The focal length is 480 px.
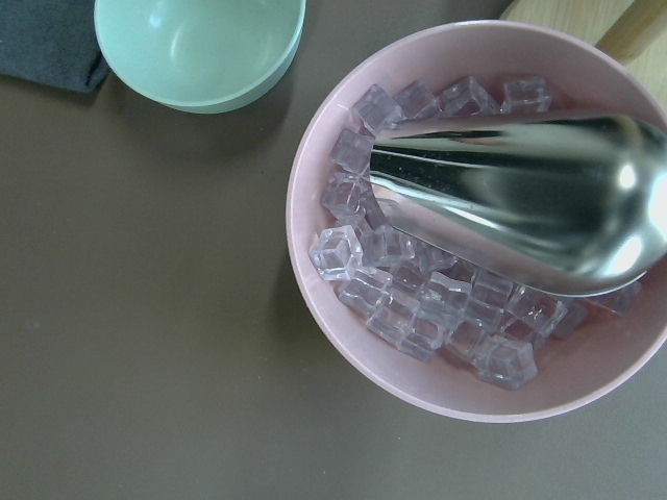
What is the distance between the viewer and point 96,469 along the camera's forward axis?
0.330 m

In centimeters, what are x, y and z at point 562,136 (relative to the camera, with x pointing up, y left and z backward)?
(5.3, -10.7, -22.7)

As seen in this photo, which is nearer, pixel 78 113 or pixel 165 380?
pixel 165 380

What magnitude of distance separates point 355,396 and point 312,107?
8.08 inches

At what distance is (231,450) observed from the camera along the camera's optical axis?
32.5cm

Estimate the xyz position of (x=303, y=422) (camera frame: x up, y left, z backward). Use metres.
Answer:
(-0.117, 0.021, -0.323)

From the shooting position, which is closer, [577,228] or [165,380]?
[577,228]

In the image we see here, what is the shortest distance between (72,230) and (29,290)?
5.2cm

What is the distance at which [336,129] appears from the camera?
0.887ft

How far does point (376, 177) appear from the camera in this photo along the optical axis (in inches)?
10.14

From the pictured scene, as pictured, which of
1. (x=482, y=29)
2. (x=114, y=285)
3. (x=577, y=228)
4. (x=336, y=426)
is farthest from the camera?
(x=114, y=285)

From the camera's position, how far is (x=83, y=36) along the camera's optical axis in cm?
36.5

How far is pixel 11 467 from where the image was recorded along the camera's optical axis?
0.334 m

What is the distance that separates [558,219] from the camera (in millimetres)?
220

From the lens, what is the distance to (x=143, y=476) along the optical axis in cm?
32.7

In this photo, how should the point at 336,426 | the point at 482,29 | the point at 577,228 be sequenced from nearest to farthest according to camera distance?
the point at 577,228, the point at 482,29, the point at 336,426

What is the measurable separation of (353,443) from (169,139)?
0.251 m

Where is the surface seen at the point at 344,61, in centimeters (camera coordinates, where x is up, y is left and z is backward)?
(13.6, -0.7, -35.1)

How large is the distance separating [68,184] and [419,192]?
26.4cm

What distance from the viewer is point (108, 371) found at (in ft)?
1.107

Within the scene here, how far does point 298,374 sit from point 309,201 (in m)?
0.127

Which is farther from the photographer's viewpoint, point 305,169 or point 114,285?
point 114,285

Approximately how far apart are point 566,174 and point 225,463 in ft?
0.897
